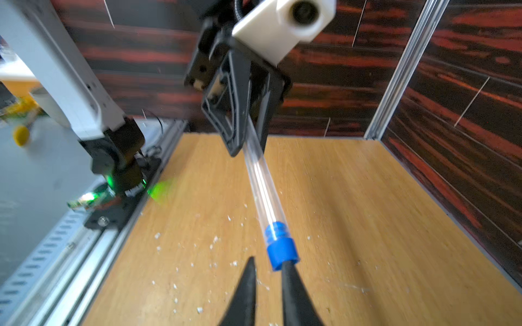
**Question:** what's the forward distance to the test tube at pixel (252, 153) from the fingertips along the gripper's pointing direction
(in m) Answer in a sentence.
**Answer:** Only counting the approach direction, the test tube at pixel (252, 153) is forward of the fingertip plane by 0.065 m.

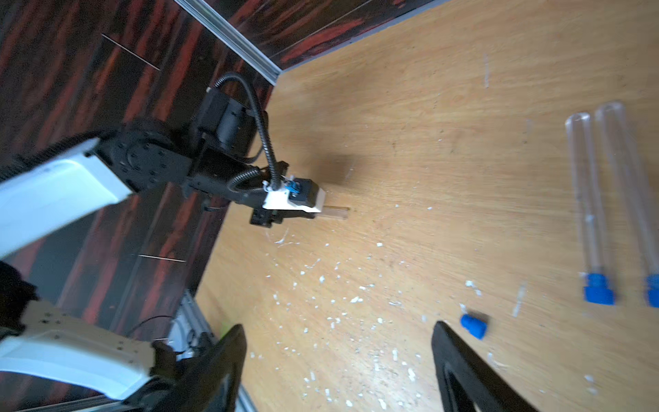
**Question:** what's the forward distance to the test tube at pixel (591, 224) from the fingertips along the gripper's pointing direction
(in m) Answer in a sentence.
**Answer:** Only counting the approach direction, the test tube at pixel (591, 224) is forward of the fingertip plane by 0.106 m.

